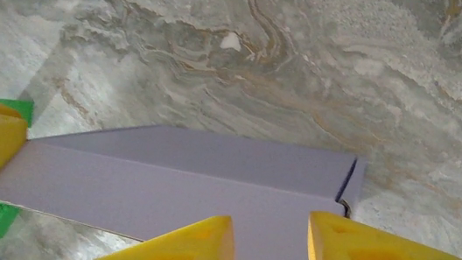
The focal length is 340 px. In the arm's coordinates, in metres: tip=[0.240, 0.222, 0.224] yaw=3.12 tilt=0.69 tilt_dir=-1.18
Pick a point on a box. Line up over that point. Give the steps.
Box: at (103, 194)
Where the gripper would land: (348, 185)
Offset right in the image: about -0.108 m
Offset up in the image: about 0.004 m
Image right, in the arm's axes = (cos(yaw), sin(yaw)) = (cos(3.12), sin(3.12)) = (-1.000, 0.022)
Image up, in the arm's axes = (-sin(yaw), cos(yaw)) = (-0.022, -1.000)
Move = offset right * image right + offset up * image up = -0.108 * (-1.000, 0.022) + 0.004 * (-0.022, -1.000) = (0.108, -0.006) m
Goal = tip + move = (0.240, 0.222) + (0.108, -0.006) = (0.348, 0.216) m
Length of the move = sqrt(0.108^2 + (-0.006)^2) = 0.108 m
Already lined up (within 0.02 m)? 0.108 >= 0.02, so no
